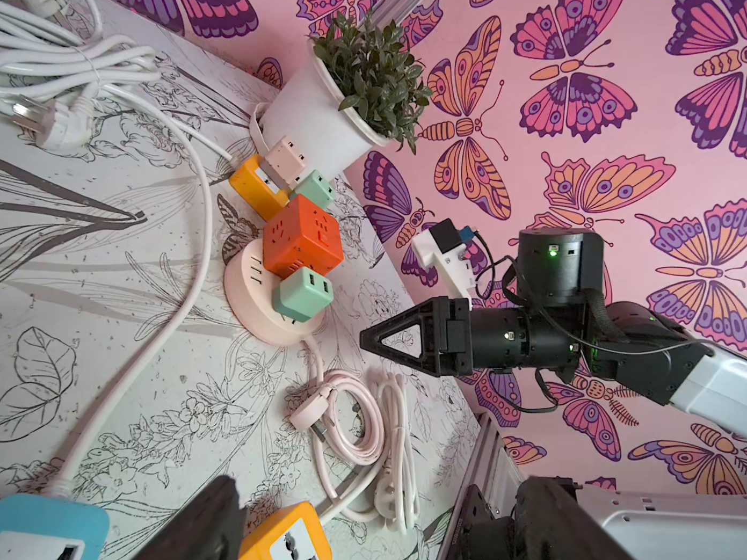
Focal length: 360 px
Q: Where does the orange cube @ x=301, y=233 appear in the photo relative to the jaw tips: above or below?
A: Above
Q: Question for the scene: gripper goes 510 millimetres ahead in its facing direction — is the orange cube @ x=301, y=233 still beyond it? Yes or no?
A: No
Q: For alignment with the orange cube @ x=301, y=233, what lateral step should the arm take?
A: Left by 3.2 inches
